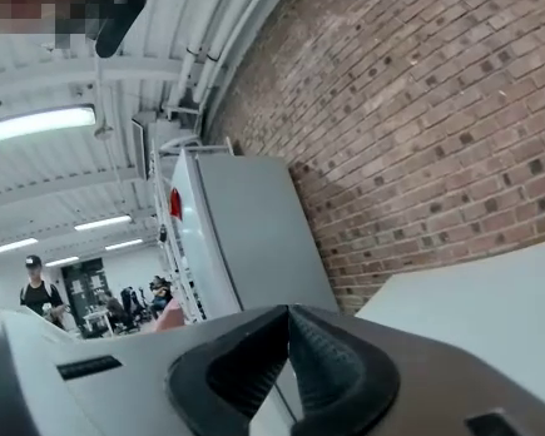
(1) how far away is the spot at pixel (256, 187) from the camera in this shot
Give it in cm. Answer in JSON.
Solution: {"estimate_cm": 88.8}
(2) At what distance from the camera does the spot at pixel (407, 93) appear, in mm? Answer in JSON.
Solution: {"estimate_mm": 523}
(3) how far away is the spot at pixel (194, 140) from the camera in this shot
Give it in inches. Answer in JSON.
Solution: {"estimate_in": 55.7}
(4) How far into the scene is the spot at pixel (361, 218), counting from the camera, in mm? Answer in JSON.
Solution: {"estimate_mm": 812}
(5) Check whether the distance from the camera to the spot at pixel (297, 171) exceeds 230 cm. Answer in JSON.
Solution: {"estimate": false}
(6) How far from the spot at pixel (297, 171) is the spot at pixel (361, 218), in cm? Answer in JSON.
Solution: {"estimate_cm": 47.1}
